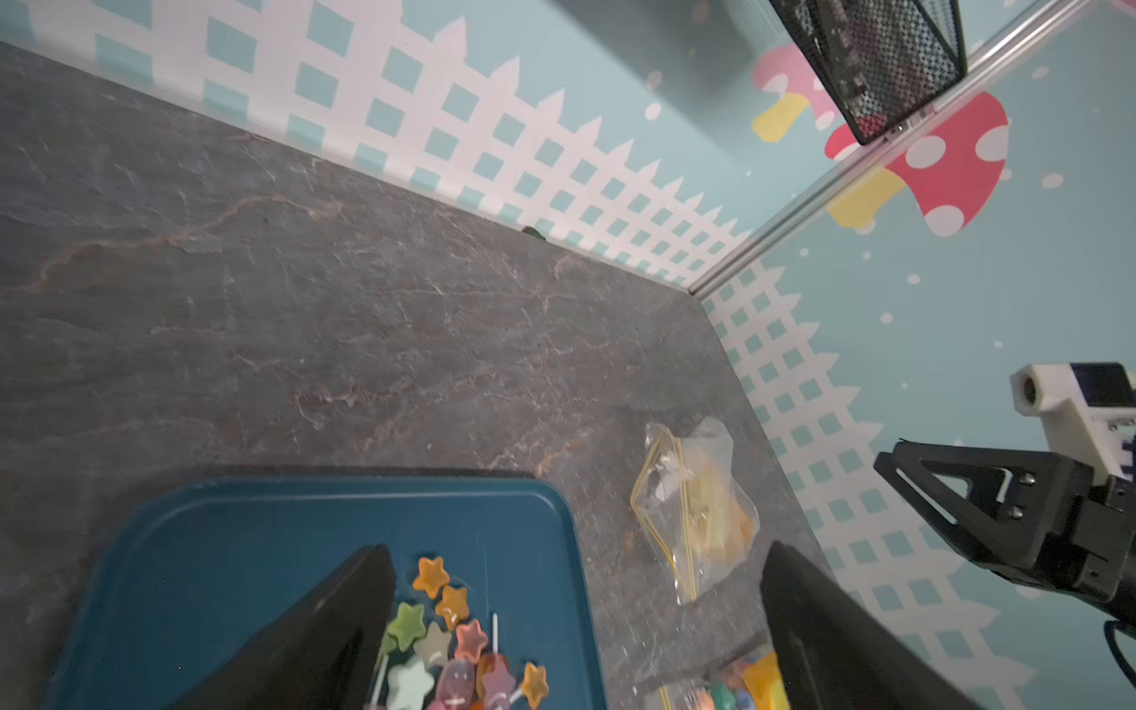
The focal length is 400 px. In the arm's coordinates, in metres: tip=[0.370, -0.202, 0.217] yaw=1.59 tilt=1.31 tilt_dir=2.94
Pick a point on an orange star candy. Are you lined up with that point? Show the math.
Orange star candy: pixel (451, 607)
Where the gripper would land if it went straight down: (333, 667)
Offset right in the image: about 0.057 m
Offset up in the image: about 0.031 m
Image right, in the arm's axes = (cos(yaw), sin(yaw)) = (cos(1.59), sin(1.59)) = (-0.019, 1.000)
Image up, in the arm's axes = (-sin(yaw), cos(yaw)) = (-1.000, -0.019)
Move = offset right * image right + offset up * image up = 0.057 * (-0.019, 1.000) + 0.031 * (-1.000, -0.019) = (-0.032, 0.056) m
Target = tip + move = (0.370, -0.202) + (-0.032, 0.056) = (0.338, -0.146) m
Distance to move = sqrt((-0.032)^2 + 0.056^2) = 0.064 m
Lined up (within 0.02 m)? 0.064 >= 0.02, so no
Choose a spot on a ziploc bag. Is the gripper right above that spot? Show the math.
Ziploc bag: pixel (696, 513)
Where the gripper would land if it went straight down: (333, 667)
Offset right in the image: about 0.311 m
Offset up in the image: about 0.145 m
Image right, in the arm's axes = (cos(yaw), sin(yaw)) = (cos(1.59), sin(1.59)) = (-0.019, 1.000)
Image up, in the arm's axes = (-sin(yaw), cos(yaw)) = (-1.000, -0.019)
Move = offset right * image right + offset up * image up = 0.311 * (-0.019, 1.000) + 0.145 * (-1.000, -0.019) = (-0.151, 0.308) m
Target = tip + move = (0.370, -0.202) + (-0.151, 0.308) = (0.219, 0.106) m
Distance to move = sqrt((-0.151)^2 + 0.308^2) = 0.343 m
Lined up (within 0.02 m)? 0.343 >= 0.02, so no
